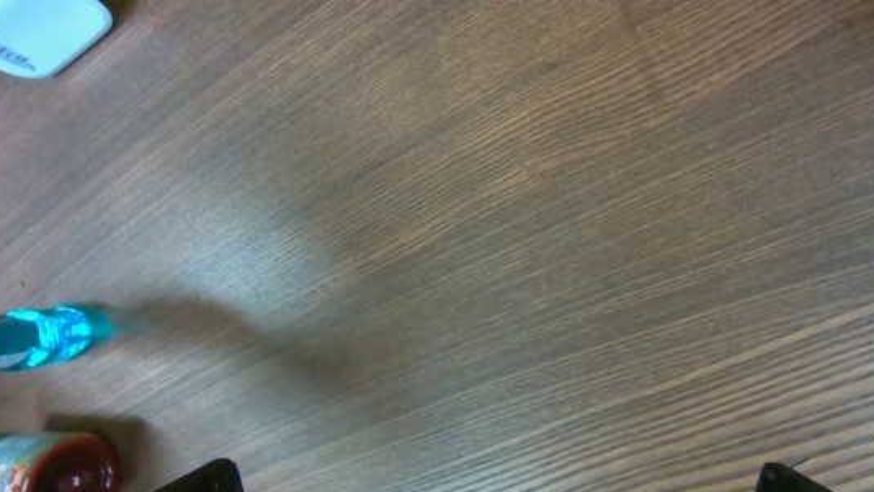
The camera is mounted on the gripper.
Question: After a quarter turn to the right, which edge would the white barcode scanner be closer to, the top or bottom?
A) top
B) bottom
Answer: A

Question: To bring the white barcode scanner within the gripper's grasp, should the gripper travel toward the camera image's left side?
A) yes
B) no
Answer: A

